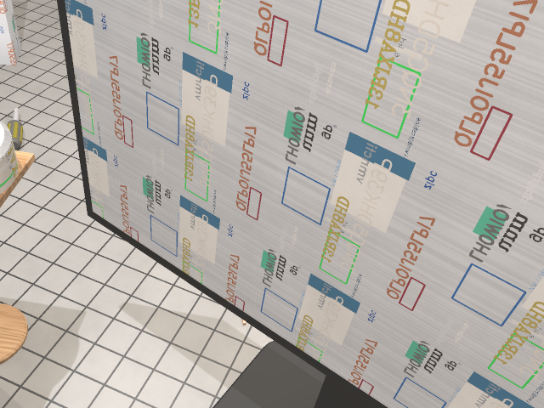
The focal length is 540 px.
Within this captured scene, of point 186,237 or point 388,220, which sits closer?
point 388,220

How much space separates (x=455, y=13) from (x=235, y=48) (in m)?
0.12

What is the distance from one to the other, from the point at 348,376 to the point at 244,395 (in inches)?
6.38

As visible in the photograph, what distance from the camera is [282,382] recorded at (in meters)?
0.53

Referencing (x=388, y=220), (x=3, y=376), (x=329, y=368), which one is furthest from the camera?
(x=3, y=376)

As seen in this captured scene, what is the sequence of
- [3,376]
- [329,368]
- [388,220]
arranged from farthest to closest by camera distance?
[3,376]
[329,368]
[388,220]

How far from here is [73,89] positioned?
1.308ft

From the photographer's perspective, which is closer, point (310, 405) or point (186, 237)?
point (186, 237)

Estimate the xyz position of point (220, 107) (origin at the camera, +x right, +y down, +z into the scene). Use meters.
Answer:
(-0.031, -0.057, 0.319)

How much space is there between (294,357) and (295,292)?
20.4 cm

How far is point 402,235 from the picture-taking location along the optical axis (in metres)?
0.29

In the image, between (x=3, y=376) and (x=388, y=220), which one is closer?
(x=388, y=220)

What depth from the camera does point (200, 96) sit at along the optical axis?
0.32m

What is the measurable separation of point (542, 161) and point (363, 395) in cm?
23.0

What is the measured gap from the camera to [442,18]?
8.61 inches

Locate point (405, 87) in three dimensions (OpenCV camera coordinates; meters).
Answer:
(0.061, -0.053, 0.244)

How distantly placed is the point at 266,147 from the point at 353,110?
66 mm

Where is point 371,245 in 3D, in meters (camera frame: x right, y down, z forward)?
(0.057, 0.024, 0.306)

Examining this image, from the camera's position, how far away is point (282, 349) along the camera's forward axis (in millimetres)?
554

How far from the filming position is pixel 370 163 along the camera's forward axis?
277 millimetres

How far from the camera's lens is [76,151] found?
2.489 ft

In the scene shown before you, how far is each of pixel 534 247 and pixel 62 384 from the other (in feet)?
1.44

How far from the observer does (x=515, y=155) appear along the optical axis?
231 millimetres
